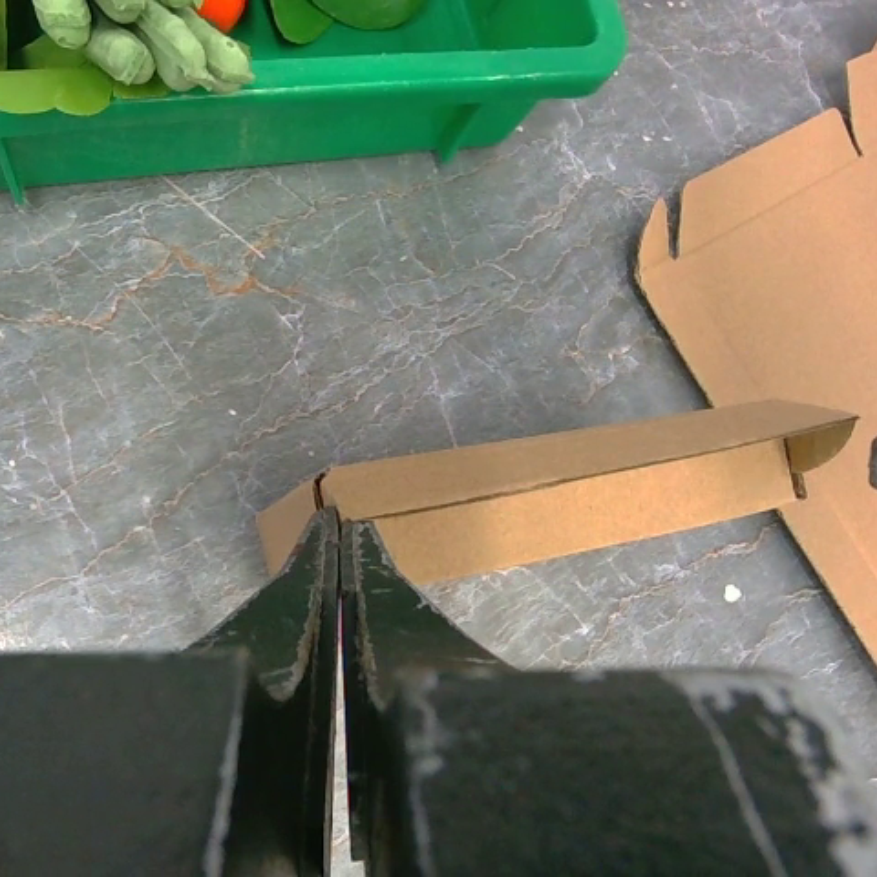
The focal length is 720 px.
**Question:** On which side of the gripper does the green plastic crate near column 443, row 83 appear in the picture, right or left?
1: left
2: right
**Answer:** 2

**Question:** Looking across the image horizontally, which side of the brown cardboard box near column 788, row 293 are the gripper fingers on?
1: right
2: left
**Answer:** 2

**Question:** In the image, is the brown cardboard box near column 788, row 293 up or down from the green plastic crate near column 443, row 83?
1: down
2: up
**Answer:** 1

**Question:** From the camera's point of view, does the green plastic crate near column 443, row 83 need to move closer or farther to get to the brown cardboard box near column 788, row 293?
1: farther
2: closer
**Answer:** 1

